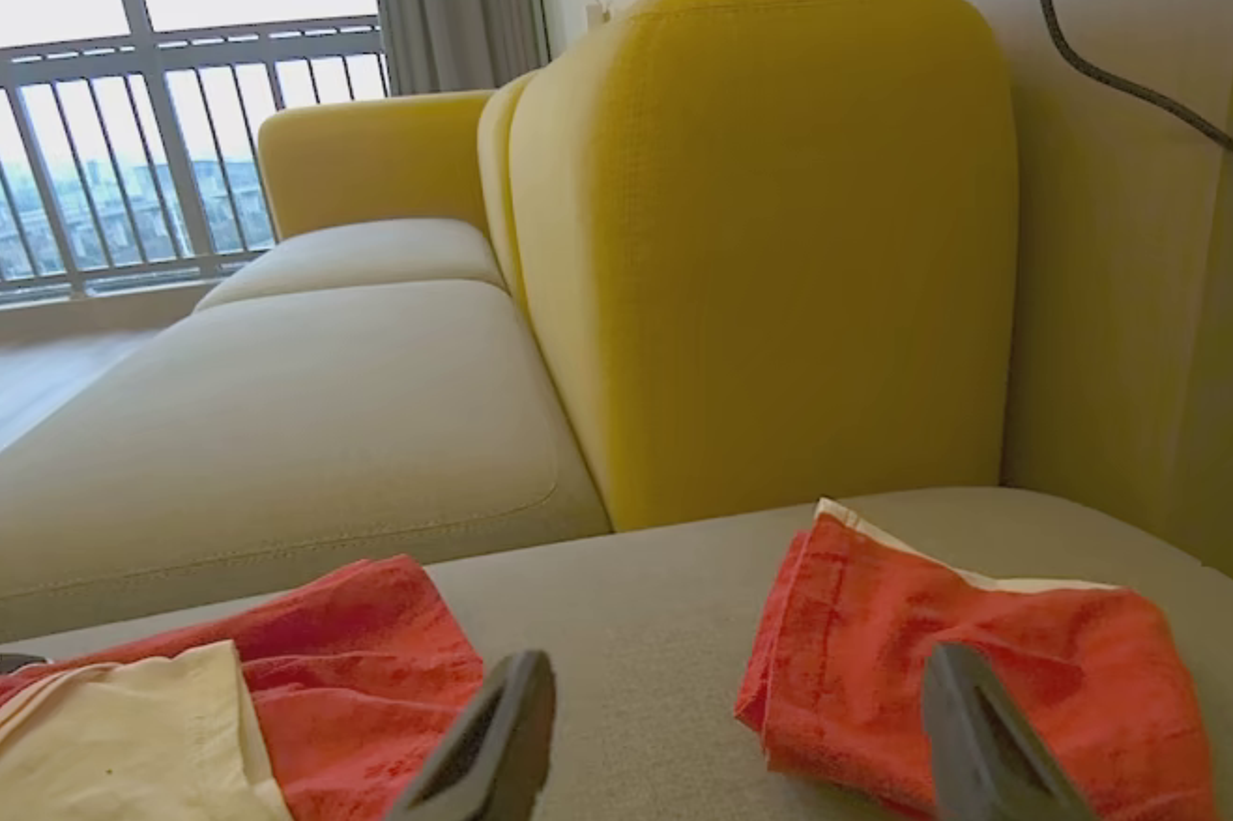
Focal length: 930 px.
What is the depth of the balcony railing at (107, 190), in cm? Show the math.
True span ~ 72.9 cm
Edges: (92, 42), (118, 286)
Span in the image = sqrt((118 - 92)**2 + (286 - 42)**2) = 245 px
Depth = focal length * true span / span in the image = 930 * 72.9 / 245 = 276.7 cm
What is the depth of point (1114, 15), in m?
0.472
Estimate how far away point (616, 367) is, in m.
0.600
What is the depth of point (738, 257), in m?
0.556
